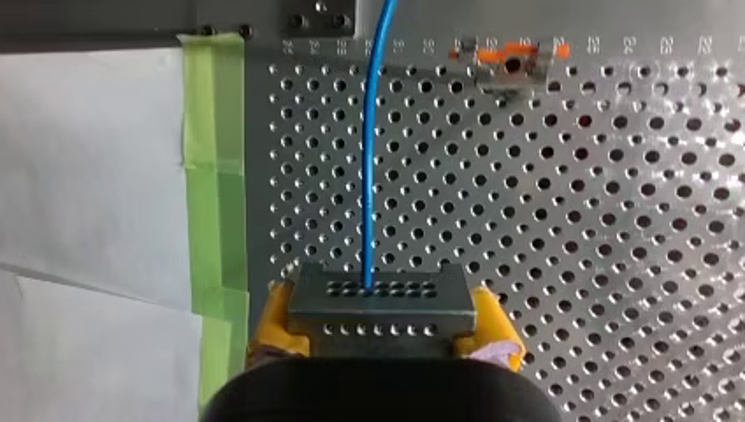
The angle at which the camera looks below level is 71°.
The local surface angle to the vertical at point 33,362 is 83°.
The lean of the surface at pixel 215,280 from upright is 90°.
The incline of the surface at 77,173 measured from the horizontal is 2°.
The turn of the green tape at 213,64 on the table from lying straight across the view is 88°.
